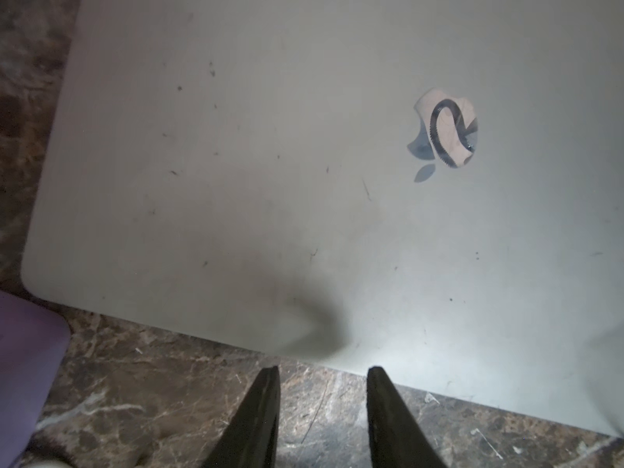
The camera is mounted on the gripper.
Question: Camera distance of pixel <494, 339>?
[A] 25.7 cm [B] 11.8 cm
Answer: [B]

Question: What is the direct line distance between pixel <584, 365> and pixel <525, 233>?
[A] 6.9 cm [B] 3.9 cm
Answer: [A]

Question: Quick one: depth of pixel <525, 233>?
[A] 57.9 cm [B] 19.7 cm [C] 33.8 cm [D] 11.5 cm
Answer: [D]

